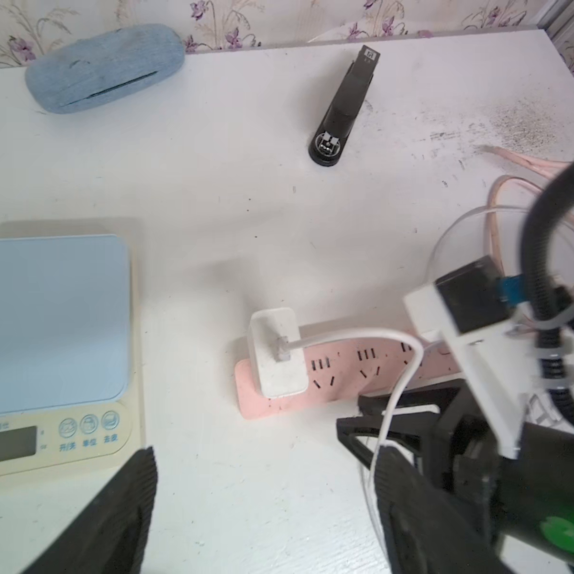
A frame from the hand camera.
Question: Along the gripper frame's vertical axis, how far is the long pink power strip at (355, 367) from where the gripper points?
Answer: 3.8 in down

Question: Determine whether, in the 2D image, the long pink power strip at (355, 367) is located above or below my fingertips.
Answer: Above

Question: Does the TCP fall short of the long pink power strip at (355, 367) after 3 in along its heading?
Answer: Yes

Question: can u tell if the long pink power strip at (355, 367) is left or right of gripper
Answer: Right

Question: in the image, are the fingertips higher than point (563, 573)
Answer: Yes

